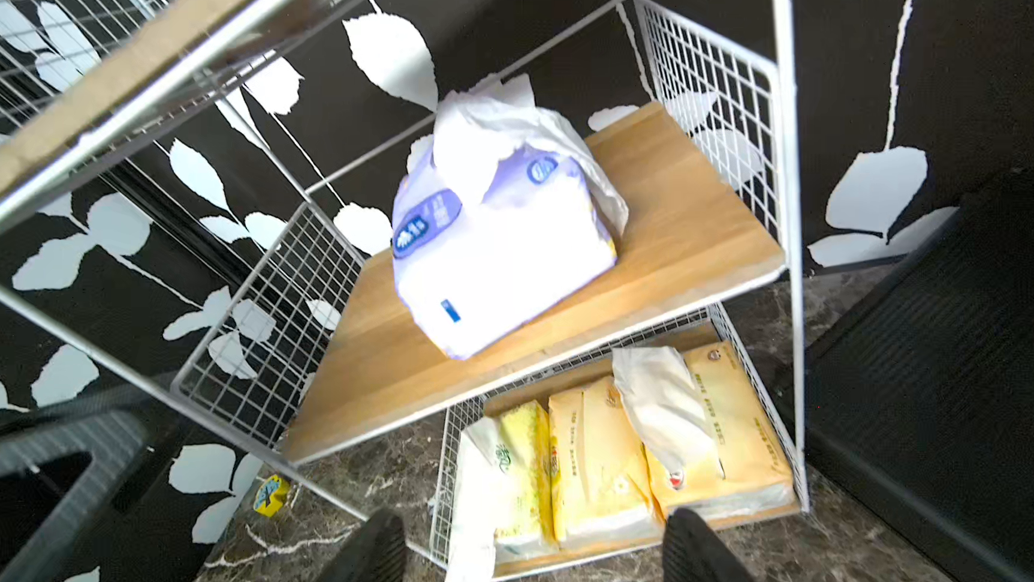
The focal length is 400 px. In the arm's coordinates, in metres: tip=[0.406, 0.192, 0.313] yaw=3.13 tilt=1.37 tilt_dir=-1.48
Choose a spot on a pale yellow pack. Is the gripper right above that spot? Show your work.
Pale yellow pack: pixel (603, 499)
Where the gripper would land: below the picture
Offset right in the picture ≈ -0.049 m
Offset up in the picture ≈ 0.112 m
Picture right, in the arm's axes = (cos(yaw), sin(yaw)) = (cos(3.13), sin(3.13)) = (-1.000, 0.012)
Picture up, in the arm's axes = (-sin(yaw), cos(yaw)) = (-0.012, -1.000)
Move = offset right · picture right + offset up · picture up = -0.049 · (-1.000, 0.012) + 0.112 · (-0.012, -1.000) = (0.048, -0.113) m
New position = tip + move = (0.406, 0.192) + (0.048, -0.113) = (0.454, 0.079) m
Length of the move = √(0.048² + (-0.113)²) = 0.123 m
Lined up (within 0.02 m)? 0.123 ≥ 0.02, so no
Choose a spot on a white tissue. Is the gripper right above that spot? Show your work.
White tissue: pixel (655, 384)
Where the gripper would land: below the picture
Offset right in the picture ≈ 0.016 m
Offset up in the picture ≈ 0.186 m
Picture right, in the arm's axes = (cos(yaw), sin(yaw)) = (cos(3.13), sin(3.13)) = (-1.000, 0.012)
Picture up, in the arm's axes = (-sin(yaw), cos(yaw)) = (-0.012, -1.000)
Move = offset right · picture right + offset up · picture up = 0.016 · (-1.000, 0.012) + 0.186 · (-0.012, -1.000) = (-0.018, -0.186) m
New position = tip + move = (0.406, 0.192) + (-0.018, -0.186) = (0.388, 0.006) m
Length of the move = √((-0.018)² + (-0.186)²) = 0.187 m
Lined up (within 0.02 m)? 0.187 ≥ 0.02, so no
